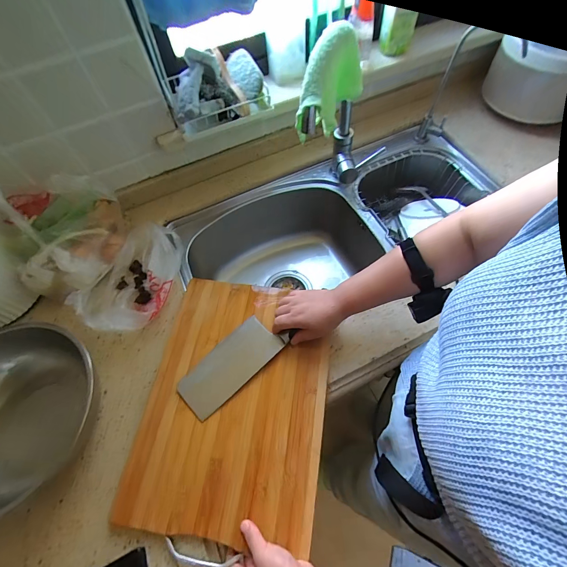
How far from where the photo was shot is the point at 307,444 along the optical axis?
1.482ft

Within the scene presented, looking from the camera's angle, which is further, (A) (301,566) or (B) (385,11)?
(B) (385,11)

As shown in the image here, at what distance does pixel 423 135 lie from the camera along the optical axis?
0.798 m

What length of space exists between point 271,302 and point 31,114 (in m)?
0.519

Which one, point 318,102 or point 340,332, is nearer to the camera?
point 318,102

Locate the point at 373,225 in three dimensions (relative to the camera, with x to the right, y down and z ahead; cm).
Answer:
(20.7, -13.3, 70.1)

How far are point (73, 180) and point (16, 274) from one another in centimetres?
23.0

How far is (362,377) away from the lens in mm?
529

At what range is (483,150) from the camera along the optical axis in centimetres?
76.2

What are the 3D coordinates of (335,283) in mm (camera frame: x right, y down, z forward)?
(148, -1, 874)

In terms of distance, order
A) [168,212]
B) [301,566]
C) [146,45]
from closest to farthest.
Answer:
1. [301,566]
2. [146,45]
3. [168,212]

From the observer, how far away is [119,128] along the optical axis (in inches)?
23.81

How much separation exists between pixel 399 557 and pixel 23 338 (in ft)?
2.025

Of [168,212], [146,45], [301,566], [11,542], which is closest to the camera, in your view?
[301,566]

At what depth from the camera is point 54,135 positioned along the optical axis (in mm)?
553

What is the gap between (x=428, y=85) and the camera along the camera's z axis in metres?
0.821

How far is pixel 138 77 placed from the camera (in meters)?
0.538

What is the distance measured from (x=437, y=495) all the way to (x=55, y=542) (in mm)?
526

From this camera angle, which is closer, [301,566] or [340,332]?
[301,566]

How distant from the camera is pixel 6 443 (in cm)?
51.4

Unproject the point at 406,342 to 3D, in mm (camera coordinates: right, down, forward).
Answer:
(219, 106, 542)

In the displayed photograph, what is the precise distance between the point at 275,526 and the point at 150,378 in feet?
1.001

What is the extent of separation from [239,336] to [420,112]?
2.711ft
